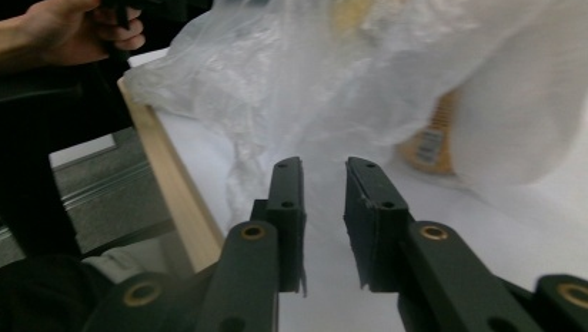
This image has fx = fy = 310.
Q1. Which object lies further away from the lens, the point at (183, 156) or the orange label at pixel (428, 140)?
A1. The point at (183, 156).

